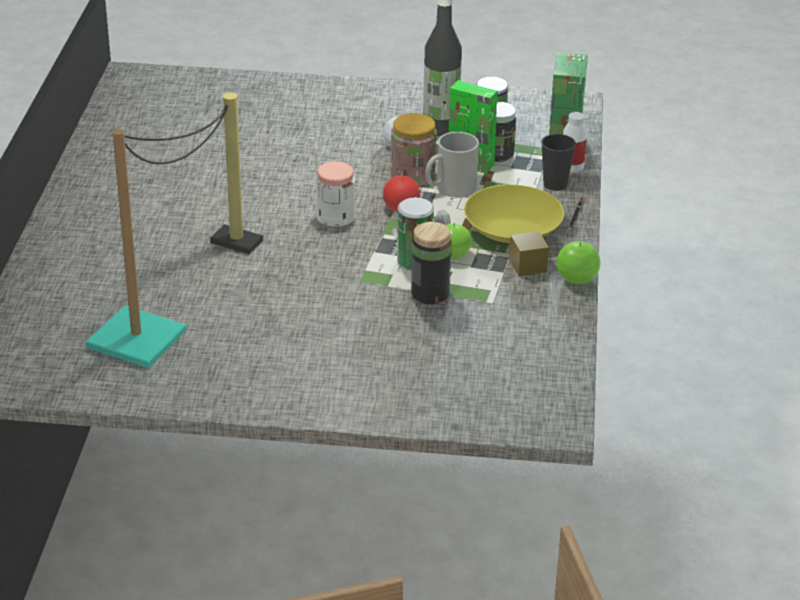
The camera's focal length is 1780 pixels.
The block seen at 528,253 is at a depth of 3.2 meters.
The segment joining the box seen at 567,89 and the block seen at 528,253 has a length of 0.5 meters.
